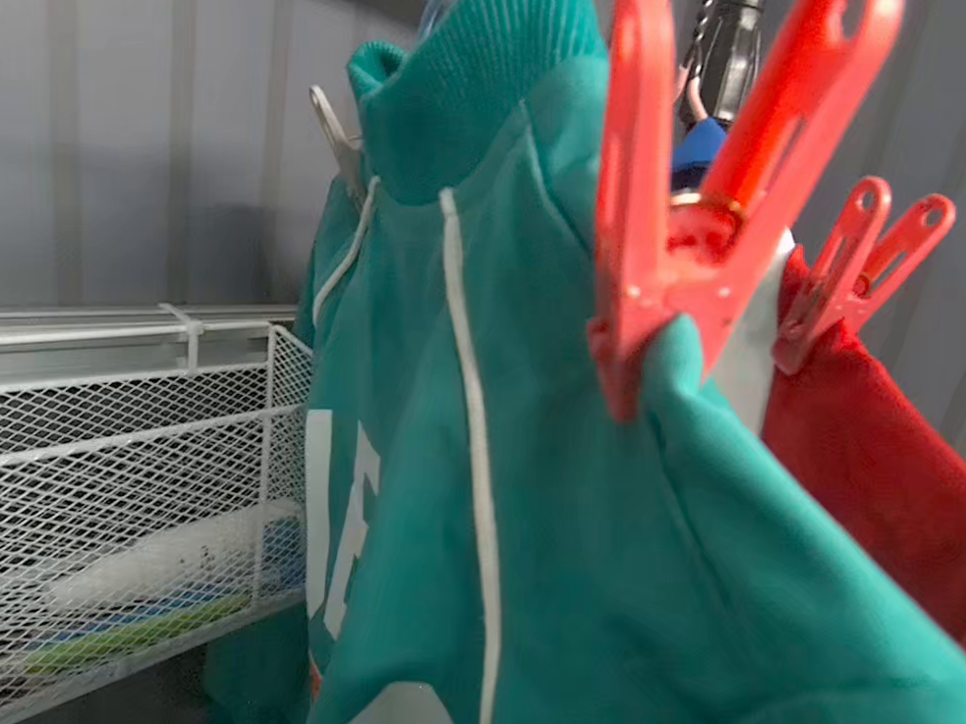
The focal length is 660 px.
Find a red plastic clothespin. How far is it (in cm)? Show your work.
Location: (863, 266)
Opposite edges: (824, 248), (884, 301)
Apparent size = √((884 − 824)² + (301 − 248)²) = 80 px
True size ≈ 2.3 cm
Depth = focal length × true size ÷ apparent size = 660 × 2.3 ÷ 80 = 19.0 cm
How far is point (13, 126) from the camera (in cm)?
29.0
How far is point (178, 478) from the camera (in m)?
0.33
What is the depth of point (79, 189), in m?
0.32
